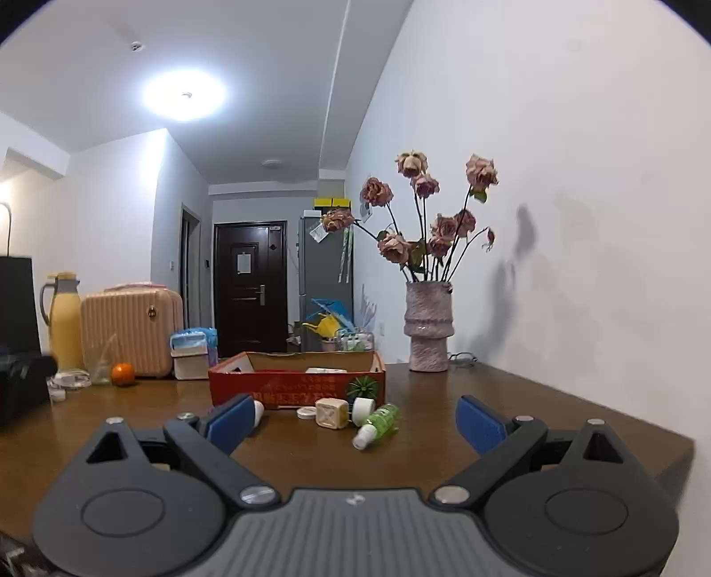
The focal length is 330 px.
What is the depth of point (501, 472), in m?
0.062
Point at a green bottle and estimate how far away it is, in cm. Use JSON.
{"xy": [378, 424], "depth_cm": 44.8}
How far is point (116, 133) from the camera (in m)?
2.339
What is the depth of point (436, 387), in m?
0.704
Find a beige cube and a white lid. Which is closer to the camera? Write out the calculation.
Beige cube: at (331, 412), depth ≈ 48.7 cm
White lid: at (305, 412), depth ≈ 54.3 cm
Depths: 48.7 < 54.3
Closer to the camera: beige cube
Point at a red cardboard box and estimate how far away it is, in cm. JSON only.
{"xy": [293, 390], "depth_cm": 57.0}
